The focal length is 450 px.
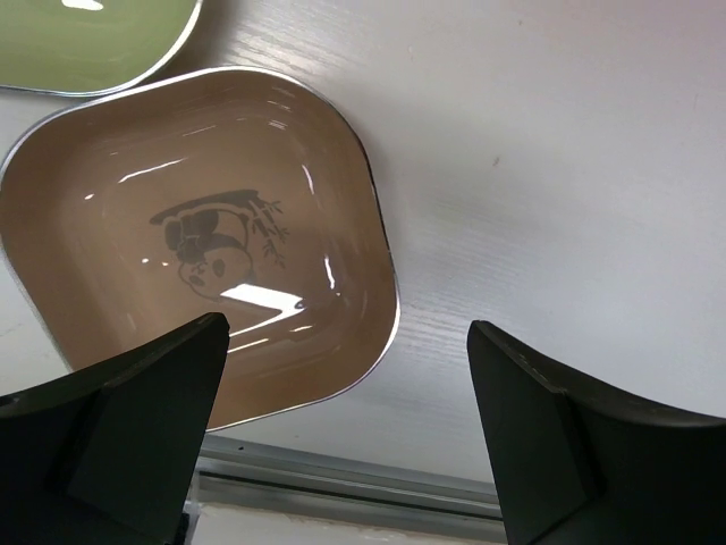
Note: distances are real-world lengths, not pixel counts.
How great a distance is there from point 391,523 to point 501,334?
212 millimetres

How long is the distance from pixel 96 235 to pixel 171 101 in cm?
7.3

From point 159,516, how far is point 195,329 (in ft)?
0.15

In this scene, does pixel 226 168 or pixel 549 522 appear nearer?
pixel 549 522

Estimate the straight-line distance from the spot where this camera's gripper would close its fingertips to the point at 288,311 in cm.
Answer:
7.9

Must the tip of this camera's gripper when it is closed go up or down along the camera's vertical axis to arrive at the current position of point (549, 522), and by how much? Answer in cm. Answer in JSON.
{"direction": "down", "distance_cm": 3.0}

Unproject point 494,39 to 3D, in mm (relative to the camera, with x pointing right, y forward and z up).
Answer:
(57, 191, 102)

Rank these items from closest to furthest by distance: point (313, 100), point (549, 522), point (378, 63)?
point (549, 522), point (313, 100), point (378, 63)

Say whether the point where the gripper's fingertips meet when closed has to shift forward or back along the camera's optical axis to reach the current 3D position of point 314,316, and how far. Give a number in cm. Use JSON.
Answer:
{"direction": "forward", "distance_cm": 7.4}

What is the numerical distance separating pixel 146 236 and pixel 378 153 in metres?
0.11

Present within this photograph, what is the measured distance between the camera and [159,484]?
0.10m

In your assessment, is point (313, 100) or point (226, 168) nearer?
point (313, 100)

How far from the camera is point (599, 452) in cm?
6.6

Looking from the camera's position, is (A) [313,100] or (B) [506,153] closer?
(A) [313,100]

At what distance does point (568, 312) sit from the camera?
0.24 m

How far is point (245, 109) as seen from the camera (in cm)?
18.1

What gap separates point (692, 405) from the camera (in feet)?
0.91

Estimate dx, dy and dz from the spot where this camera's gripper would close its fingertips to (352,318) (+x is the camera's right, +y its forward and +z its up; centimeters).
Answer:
(0.1, 6.9, -0.4)

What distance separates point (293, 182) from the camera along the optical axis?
0.20 metres

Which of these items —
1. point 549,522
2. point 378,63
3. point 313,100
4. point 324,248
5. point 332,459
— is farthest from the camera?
point 332,459

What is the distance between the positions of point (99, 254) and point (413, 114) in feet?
0.51

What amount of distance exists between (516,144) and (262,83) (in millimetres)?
118

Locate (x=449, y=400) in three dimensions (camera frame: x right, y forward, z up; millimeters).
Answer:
(49, 253, -70)

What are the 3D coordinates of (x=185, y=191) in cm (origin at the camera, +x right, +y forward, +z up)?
(-7.9, 19.7, 3.8)

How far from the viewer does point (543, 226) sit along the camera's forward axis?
223mm

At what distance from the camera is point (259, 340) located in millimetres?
225

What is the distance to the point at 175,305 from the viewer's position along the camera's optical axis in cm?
21.5
